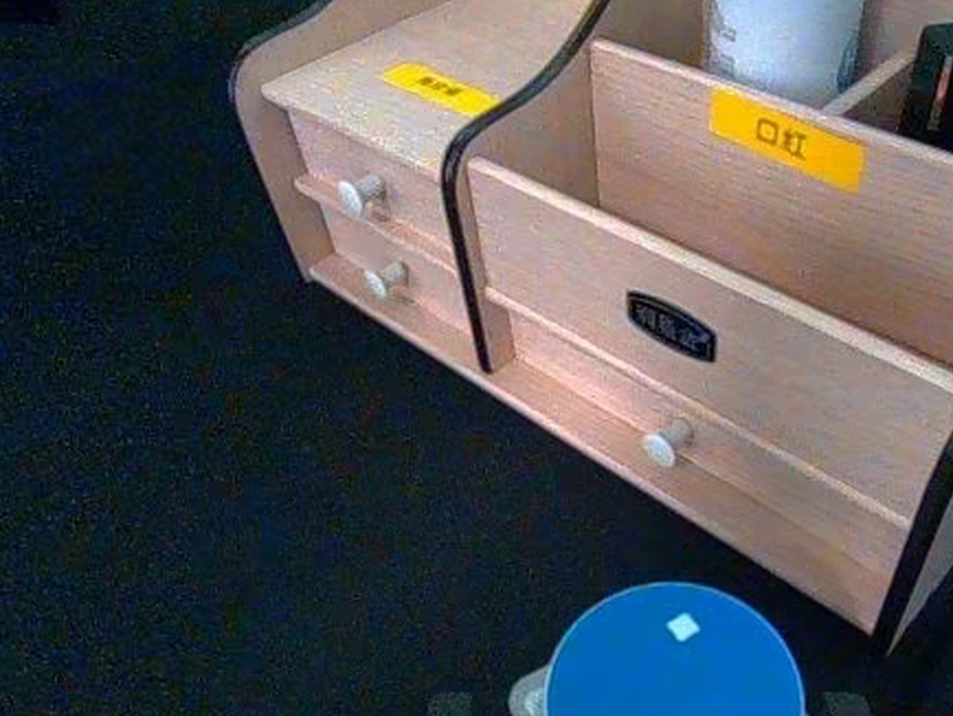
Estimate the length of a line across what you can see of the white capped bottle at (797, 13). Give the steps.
True span ≈ 4.5 cm
Edges: (705, 13), (861, 13)
Span in pixels = 861 - 705 = 156 px
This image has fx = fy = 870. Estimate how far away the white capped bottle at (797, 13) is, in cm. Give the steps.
Distance from the camera = focal length * true span / span in pixels = 870 * 4.5 / 156 = 25.1 cm
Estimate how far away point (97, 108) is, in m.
0.487
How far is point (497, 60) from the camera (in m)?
0.314
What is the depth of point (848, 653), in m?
0.242
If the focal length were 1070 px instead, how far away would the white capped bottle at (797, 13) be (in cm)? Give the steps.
Distance from the camera = focal length * true span / span in pixels = 1070 * 4.5 / 156 = 30.9 cm
